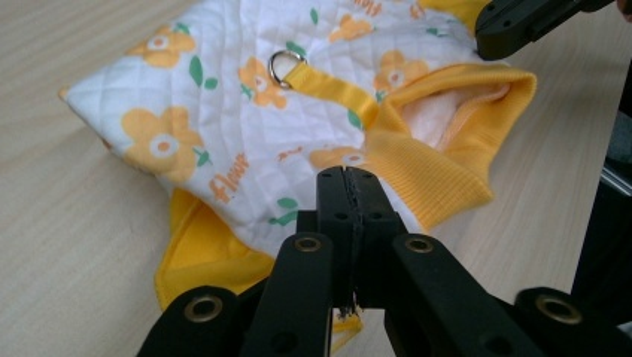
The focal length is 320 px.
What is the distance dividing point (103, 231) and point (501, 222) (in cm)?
20.1

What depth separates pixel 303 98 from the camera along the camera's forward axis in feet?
0.55

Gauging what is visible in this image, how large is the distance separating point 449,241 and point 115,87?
0.539ft

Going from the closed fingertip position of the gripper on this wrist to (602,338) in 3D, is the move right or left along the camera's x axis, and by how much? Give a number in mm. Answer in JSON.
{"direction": "right", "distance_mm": 35}

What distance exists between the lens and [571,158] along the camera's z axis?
0.22 metres

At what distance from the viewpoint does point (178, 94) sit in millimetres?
130

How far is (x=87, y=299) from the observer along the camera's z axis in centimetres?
12.6

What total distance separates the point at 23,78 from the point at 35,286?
105 mm

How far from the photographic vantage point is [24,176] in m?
0.14

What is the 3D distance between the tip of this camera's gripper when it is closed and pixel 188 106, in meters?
0.07

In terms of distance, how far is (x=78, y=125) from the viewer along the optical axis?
155mm

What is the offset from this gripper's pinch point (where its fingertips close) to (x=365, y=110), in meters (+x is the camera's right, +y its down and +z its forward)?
(0.015, -0.036, 0.051)

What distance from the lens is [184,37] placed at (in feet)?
0.45

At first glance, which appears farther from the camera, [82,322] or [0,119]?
[0,119]

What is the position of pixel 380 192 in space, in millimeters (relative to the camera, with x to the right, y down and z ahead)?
(18, 4, 89)

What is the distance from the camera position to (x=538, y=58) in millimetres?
259

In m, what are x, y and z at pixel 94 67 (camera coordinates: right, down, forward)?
(-0.118, -0.059, 0.170)

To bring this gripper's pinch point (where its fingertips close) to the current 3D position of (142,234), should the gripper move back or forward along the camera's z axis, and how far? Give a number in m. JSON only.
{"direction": "forward", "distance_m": 0.029}

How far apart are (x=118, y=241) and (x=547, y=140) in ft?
0.86

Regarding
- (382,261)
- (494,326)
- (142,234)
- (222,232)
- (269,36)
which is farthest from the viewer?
(269,36)

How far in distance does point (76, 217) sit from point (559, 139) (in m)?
0.29

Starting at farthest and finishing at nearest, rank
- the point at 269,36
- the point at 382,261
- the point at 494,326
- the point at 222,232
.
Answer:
1. the point at 269,36
2. the point at 222,232
3. the point at 382,261
4. the point at 494,326

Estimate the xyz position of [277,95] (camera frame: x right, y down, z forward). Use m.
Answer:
(-0.019, -0.042, 0.165)

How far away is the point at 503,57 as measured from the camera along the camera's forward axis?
6.07 inches

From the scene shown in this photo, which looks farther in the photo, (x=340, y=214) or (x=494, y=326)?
(x=340, y=214)

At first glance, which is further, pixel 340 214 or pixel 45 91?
pixel 45 91

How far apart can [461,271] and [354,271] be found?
26 millimetres
